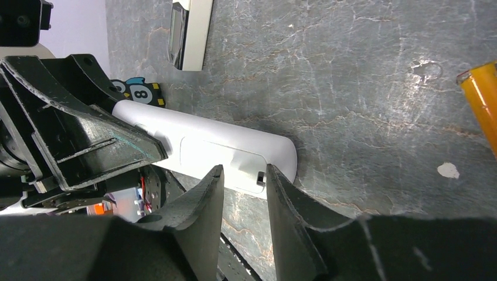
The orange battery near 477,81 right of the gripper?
yes

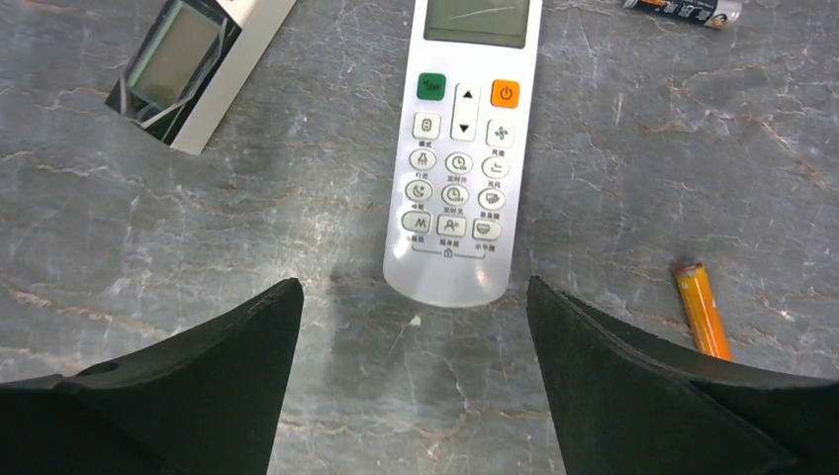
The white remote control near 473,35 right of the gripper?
yes

